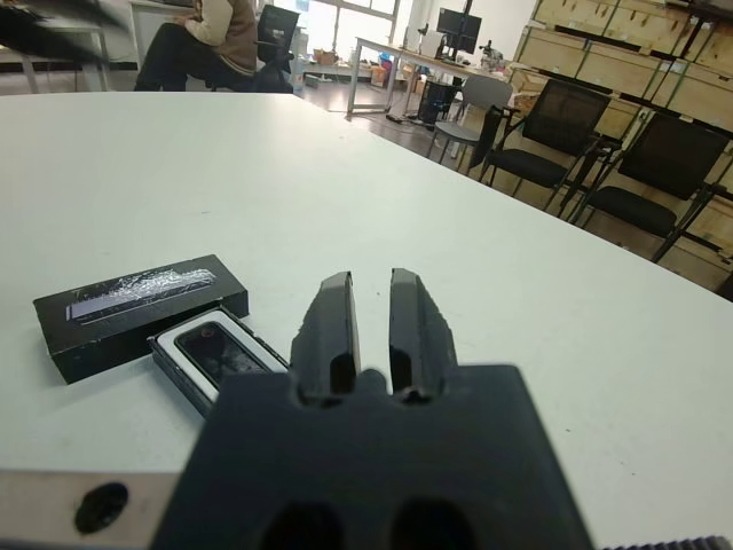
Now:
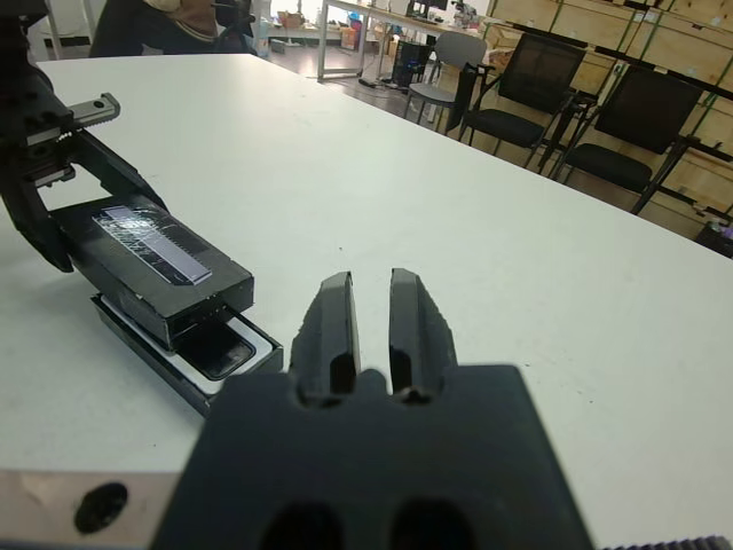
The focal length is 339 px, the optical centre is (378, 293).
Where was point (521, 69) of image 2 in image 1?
[546, 112]
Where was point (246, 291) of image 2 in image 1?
moved
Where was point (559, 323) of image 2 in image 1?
[596, 385]
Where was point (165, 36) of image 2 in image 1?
[209, 68]
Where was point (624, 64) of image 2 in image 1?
[649, 111]
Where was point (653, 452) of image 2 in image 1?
[694, 530]
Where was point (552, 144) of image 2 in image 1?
[575, 185]
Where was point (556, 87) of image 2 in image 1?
[580, 131]
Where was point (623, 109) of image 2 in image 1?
[647, 154]
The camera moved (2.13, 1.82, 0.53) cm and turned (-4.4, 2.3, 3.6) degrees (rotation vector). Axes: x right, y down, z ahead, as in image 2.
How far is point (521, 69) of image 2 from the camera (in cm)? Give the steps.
Same point in image 1: (546, 112)
Lens distortion: small
Corrected for the turn = (546, 112) rotated by (4.4, -2.3, -3.6) degrees = (524, 71)
Disparity in x = 524 − 521 = 3 px, too small to triangulate
Depth by eye ≈ 283.0 cm
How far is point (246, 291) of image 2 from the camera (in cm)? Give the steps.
Same point in image 1: it moved, so can't triangulate
Depth by eye ≈ 20.6 cm
